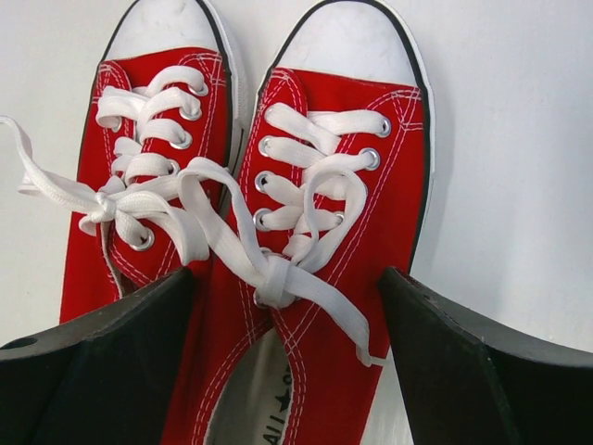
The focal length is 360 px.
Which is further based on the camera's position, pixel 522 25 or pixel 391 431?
pixel 522 25

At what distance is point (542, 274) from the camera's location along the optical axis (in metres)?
0.169

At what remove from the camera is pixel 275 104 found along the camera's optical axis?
161 millimetres

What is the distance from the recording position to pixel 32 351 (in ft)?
0.216

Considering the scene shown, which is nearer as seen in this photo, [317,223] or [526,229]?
[317,223]

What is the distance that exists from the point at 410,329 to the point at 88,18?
11.89 inches

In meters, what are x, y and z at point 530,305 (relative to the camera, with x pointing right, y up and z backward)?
(0.109, -0.037, -0.167)

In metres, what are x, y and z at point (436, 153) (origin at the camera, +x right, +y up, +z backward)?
(0.075, 0.038, -0.192)

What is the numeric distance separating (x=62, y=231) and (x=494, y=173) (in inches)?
9.84

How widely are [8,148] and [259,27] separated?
0.622ft

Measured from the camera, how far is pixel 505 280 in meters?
0.172

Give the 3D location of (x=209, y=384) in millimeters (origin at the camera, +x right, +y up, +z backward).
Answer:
(-30, -55, -126)

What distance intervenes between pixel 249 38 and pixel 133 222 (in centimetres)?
15.8

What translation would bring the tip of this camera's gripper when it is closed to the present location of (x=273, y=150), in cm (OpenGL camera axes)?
(-0.6, 5.2, -0.3)

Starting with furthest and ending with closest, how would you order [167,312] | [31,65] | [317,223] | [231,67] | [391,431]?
[31,65] → [231,67] → [391,431] → [317,223] → [167,312]

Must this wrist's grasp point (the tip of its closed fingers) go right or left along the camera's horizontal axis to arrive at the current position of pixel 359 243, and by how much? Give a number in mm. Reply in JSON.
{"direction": "right", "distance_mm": 28}

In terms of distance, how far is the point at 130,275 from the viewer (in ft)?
0.445

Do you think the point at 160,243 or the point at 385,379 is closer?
the point at 160,243

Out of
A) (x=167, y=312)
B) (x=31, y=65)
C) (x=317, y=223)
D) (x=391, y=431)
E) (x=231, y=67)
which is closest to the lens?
(x=167, y=312)

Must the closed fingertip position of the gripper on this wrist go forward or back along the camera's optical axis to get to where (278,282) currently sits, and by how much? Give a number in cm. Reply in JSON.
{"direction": "back", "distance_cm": 2.5}

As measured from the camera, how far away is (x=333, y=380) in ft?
0.415

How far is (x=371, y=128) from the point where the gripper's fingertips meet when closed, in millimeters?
71

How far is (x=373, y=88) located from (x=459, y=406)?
5.00 inches

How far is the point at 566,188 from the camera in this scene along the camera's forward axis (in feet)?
0.578

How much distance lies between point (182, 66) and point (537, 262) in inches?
7.59

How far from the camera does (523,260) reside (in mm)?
172

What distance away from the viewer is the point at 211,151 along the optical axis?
0.169m
